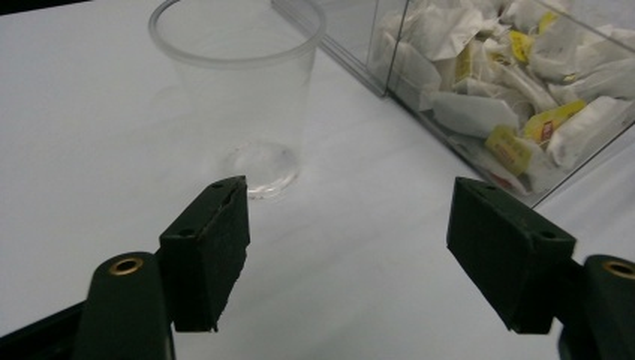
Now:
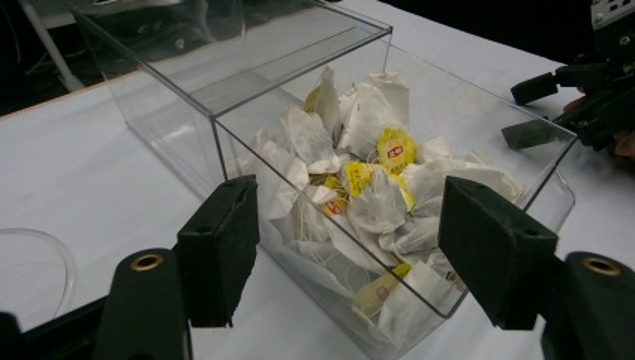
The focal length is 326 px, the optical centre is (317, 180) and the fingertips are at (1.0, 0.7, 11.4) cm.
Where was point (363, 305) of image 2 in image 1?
[528, 137]
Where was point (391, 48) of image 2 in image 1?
out of view
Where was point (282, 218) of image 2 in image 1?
[450, 59]
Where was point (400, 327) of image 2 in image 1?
[573, 149]
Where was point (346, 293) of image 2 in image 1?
[513, 122]
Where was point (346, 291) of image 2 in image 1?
[514, 120]
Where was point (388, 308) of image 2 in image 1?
[559, 136]
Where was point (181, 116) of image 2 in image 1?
out of view
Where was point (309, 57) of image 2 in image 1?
out of view
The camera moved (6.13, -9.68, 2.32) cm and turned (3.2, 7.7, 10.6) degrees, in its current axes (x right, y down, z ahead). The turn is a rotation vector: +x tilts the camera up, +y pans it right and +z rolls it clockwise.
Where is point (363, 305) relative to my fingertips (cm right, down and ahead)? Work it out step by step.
Same point in image 1: (528, 137)
Lens distortion: small
Without the rotation = (528, 137) rotated by (-3.2, -7.7, -10.6) degrees = (461, 127)
Shift in y = 127 - 305 = -178 px
Pixels from centre = 127 - 180 = -53 px
Depth = (focal length × move down - pixels from centre × move ahead) / shift = (326 × (-9.68) - (-53) × 2.32) / (-178) = (-3155.68 - (-122.96)) / (-178) = -3032.72 / (-178) = 17.0 cm
Right of the camera = (x - centre x) × depth / focal length = (363 - 317) × 17.0 / 326 = 2.4 cm
Down from the camera = (y - centre y) × depth / focal length = (305 - 180) × 17.0 / 326 = 6.5 cm
Offset = (right, down, depth) - fingertips = (2.4, 6.5, 17.0) - (1.0, 0.7, 11.4) = (1.4, 5.8, 5.6) cm
Is that point where the fingertips would close? no
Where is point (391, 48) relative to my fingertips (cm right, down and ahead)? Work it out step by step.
Same point in image 1: out of view, so can't triangulate
Depth ≈ 23.2 cm
Right of the camera = (x - centre x) × depth / focal length = (391 - 317) × 23.2 / 326 = 5.3 cm
Down from the camera = (y - centre y) × depth / focal length = (48 - 180) × 23.2 / 326 = -9.4 cm
Offset = (right, down, depth) - fingertips = (5.3, -9.4, 23.2) - (1.0, 0.7, 11.4) = (4.3, -10.1, 11.8) cm
Is that point where the fingertips would close? no
